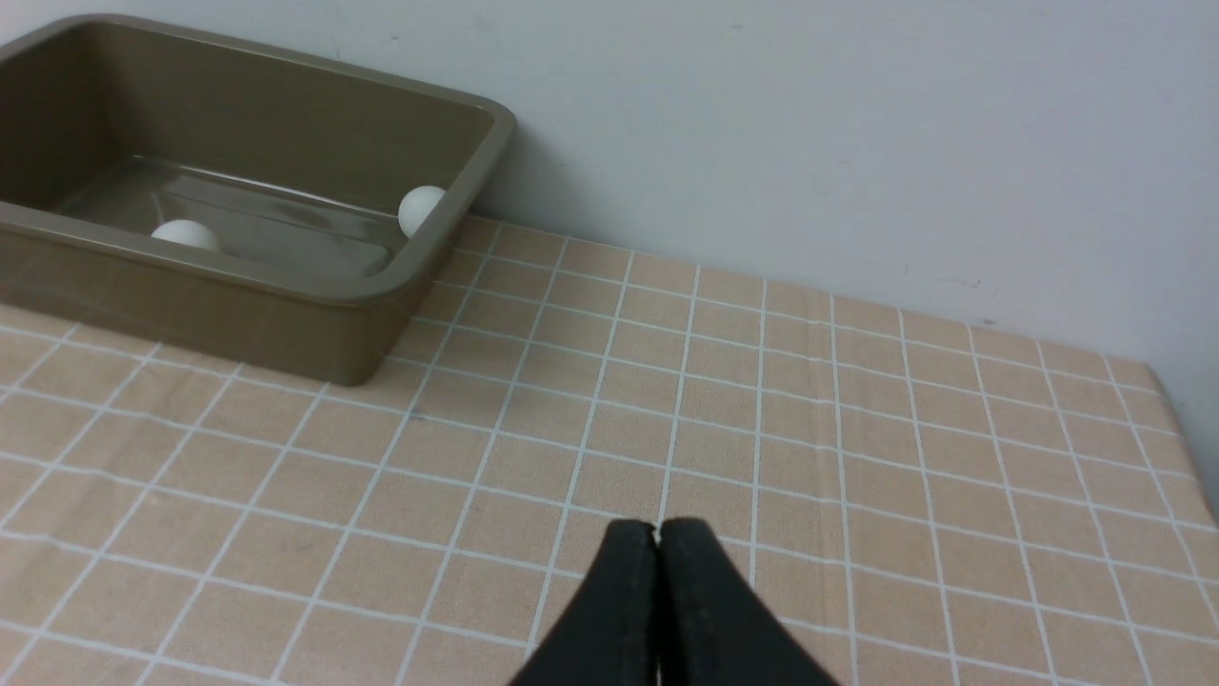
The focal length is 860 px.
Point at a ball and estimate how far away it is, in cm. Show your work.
Pixel: (412, 203)
Edges: (400, 226), (431, 186)
Apparent size = √((431 - 400)² + (226 - 186)²) = 51 px
Actual size ≈ 3.3 cm
Distance from the camera = focal length × actual size / apparent size = 860 × 3.3 / 51 = 55.6 cm
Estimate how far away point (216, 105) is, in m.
0.575
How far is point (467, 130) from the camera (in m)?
0.556
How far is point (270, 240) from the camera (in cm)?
55.6
